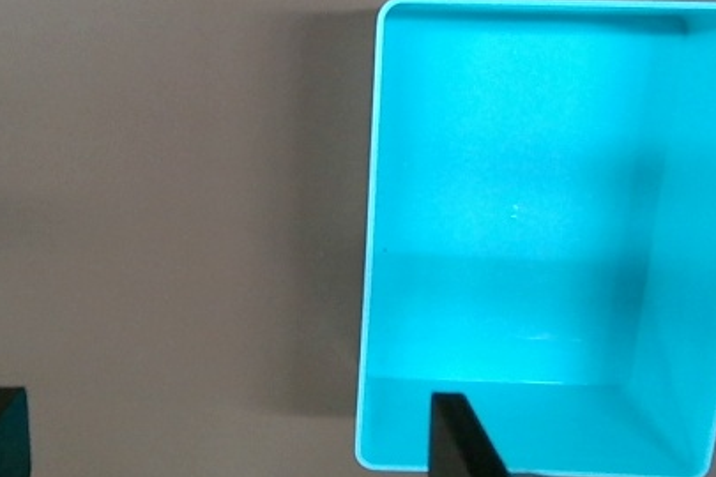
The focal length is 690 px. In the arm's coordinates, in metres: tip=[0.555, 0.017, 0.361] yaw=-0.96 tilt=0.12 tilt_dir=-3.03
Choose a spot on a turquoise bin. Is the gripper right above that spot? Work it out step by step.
Turquoise bin: pixel (699, 262)
Spot straight below the gripper: (288, 129)
Error right in the image ≈ 0.274 m
Error up in the image ≈ -0.074 m
Image right, in the arm's axes = (cos(yaw), sin(yaw)) = (cos(-0.96), sin(-0.96)) = (0.574, -0.819)
Image up, in the arm's axes = (-sin(yaw), cos(yaw)) = (0.819, 0.574)
Move = error right · image right + error up · image up = 0.274 · (0.574, -0.819) + (-0.074) · (0.819, 0.574) = (0.097, -0.267) m
Goal = tip + move = (0.555, 0.017) + (0.097, -0.267) = (0.652, -0.250) m
Length of the move = √(0.097² + (-0.267)²) = 0.284 m
Lined up (within 0.02 m)? 0.284 ≥ 0.02, so no
